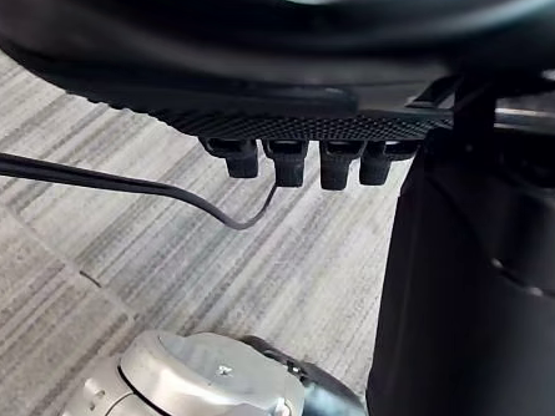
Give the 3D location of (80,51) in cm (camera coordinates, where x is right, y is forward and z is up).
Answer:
(-2.7, 5.5, 2.2)

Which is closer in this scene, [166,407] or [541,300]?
[541,300]

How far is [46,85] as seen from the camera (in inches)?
24.29

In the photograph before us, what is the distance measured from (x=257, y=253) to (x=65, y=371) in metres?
0.276

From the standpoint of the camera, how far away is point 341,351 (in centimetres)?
53.1

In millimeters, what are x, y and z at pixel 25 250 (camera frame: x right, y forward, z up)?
(-336, 546, -57)

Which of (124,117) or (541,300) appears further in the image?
(124,117)

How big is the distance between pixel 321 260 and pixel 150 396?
35.5cm

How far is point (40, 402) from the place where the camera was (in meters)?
0.494

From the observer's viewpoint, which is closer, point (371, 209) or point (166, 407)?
point (166, 407)

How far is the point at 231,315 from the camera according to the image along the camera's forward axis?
0.532 meters

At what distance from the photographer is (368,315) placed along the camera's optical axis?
547 millimetres

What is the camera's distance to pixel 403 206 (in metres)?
0.066

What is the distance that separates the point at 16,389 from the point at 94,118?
376 millimetres

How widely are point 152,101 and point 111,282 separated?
20.64 inches

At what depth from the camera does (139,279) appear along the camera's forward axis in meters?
0.539

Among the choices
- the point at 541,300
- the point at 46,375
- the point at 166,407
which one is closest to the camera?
the point at 541,300

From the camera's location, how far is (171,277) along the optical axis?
0.542 meters

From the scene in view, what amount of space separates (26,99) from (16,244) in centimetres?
22.6

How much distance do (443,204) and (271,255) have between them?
1.682ft

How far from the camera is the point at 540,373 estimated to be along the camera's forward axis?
1.77 inches

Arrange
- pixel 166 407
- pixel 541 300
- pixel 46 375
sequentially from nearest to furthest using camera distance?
pixel 541 300 → pixel 166 407 → pixel 46 375

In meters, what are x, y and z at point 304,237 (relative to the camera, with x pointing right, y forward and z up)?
(0.043, 0.573, -0.046)
